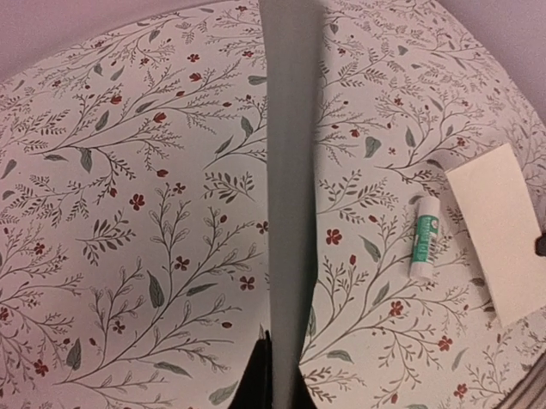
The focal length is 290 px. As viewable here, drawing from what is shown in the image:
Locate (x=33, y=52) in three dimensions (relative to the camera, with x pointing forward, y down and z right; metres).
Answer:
(0.333, -0.255, -0.403)

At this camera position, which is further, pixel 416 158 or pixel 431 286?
pixel 416 158

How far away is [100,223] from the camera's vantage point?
261mm

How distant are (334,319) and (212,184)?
0.175m

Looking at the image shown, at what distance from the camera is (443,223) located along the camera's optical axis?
296 millimetres

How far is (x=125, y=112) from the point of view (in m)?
0.312

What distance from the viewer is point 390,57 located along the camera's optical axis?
0.393m

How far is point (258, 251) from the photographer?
0.878 ft

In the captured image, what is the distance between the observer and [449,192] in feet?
1.023

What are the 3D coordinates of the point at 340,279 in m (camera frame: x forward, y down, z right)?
(0.264, 0.070, 0.064)

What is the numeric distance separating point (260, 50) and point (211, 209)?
0.239 metres

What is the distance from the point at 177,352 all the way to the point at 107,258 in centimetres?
11.2

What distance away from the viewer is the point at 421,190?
0.309 meters

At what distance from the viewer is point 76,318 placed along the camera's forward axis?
22.4 centimetres

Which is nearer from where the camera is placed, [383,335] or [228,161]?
[383,335]

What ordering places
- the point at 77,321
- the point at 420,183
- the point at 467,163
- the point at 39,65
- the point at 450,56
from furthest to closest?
the point at 450,56
the point at 39,65
the point at 420,183
the point at 467,163
the point at 77,321

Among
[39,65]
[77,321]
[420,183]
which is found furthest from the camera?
[39,65]

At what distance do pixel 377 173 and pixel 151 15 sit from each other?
437 millimetres

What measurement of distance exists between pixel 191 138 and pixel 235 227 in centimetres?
11.1

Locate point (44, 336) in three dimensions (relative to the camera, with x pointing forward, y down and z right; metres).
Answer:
(0.211, 0.133, -0.229)

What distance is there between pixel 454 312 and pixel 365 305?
10.9 centimetres

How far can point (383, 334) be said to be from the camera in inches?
9.73

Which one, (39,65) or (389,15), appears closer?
(39,65)
